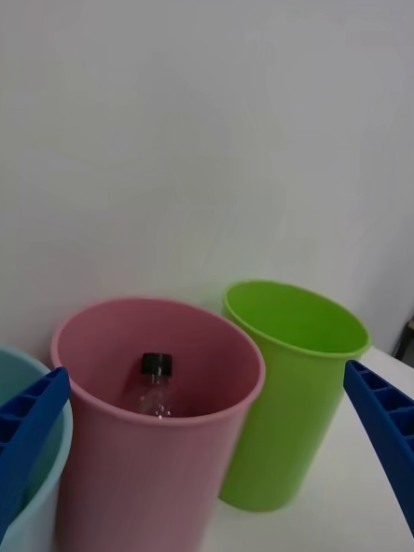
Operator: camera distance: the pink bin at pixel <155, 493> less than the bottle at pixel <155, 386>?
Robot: Yes.
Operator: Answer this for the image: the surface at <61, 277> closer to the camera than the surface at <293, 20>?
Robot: Yes.
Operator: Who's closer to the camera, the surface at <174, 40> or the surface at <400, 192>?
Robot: The surface at <174, 40>.
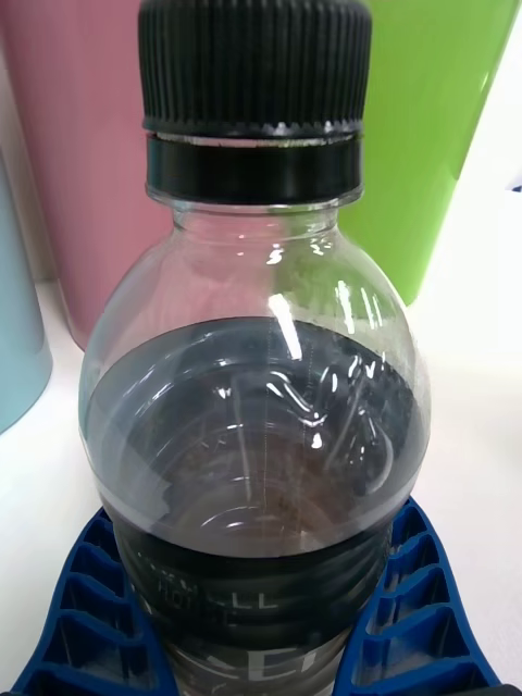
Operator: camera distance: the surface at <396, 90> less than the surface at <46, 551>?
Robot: No.
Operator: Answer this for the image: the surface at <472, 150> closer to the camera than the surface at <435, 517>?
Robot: No.
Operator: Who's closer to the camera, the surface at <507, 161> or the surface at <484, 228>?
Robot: The surface at <484, 228>.
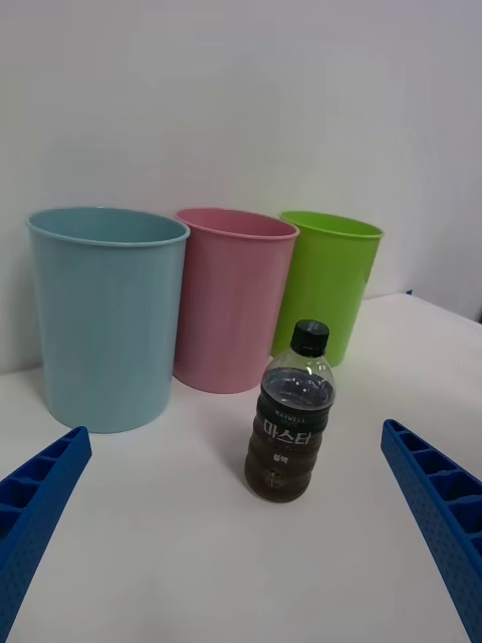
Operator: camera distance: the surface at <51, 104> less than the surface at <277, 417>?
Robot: No.
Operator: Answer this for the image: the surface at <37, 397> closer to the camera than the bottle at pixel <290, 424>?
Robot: No.
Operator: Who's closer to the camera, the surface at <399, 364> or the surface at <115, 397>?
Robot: The surface at <115, 397>.
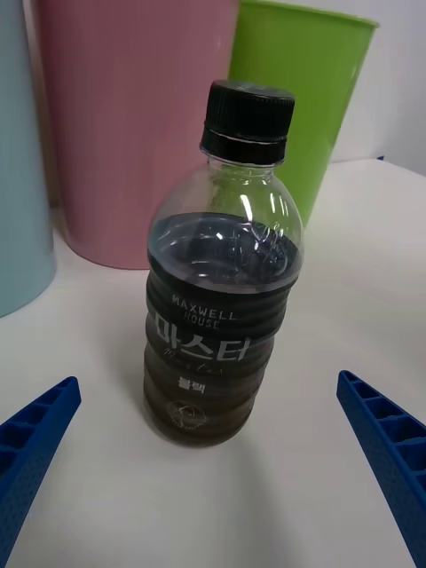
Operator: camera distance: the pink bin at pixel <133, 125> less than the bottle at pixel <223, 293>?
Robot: No.
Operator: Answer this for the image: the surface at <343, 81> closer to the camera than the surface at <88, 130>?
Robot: No.
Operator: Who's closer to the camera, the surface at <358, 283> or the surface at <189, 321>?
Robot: The surface at <189, 321>.
